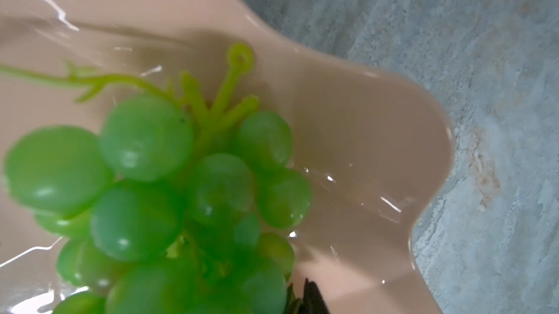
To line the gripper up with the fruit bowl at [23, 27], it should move 0.067 metres to the left and 0.088 metres up.
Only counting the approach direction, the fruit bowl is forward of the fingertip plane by 0.006 metres.
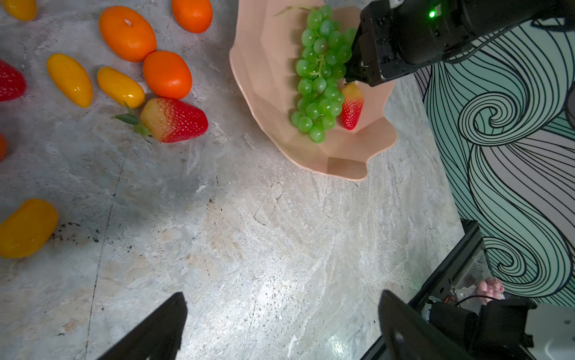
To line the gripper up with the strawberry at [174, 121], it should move 0.101 metres to the left and 0.051 metres up.
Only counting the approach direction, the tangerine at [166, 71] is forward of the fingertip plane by 0.154 metres.
